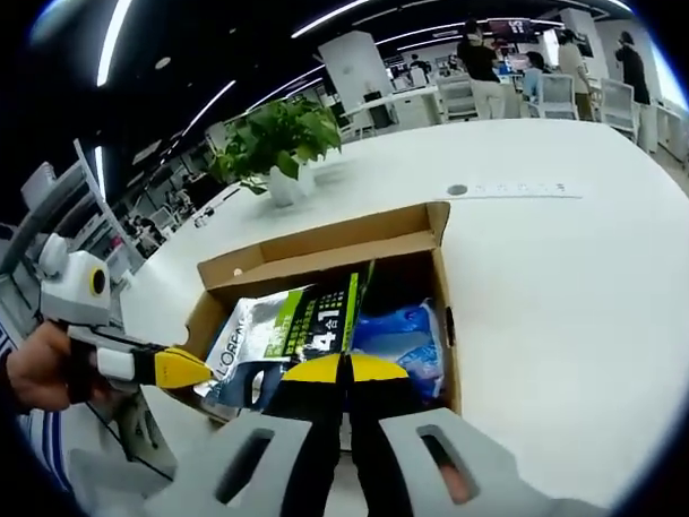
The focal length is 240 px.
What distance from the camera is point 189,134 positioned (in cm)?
450.0

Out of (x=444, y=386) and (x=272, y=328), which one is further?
(x=272, y=328)

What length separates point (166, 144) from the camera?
4250 mm

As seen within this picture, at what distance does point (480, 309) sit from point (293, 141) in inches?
21.23

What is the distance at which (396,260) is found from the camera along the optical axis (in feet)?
0.653

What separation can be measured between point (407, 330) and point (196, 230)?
44.87 inches

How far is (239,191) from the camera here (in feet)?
3.988

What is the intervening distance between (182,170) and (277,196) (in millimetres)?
6021

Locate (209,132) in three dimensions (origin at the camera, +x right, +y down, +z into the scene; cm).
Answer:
(-346.0, -318.8, 477.7)

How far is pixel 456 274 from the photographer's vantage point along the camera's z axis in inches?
10.44

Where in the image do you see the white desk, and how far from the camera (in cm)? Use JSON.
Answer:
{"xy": [545, 277], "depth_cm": 19.9}

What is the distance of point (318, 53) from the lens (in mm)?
4055

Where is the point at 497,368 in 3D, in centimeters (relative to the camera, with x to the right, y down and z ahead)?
(13.6, 10.0, 16.5)

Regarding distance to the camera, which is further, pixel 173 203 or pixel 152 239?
pixel 173 203

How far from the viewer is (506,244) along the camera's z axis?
0.856 ft

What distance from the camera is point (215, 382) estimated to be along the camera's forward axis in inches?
5.75

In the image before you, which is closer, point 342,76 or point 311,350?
point 311,350

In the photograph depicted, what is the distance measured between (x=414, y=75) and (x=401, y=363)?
5.443 metres
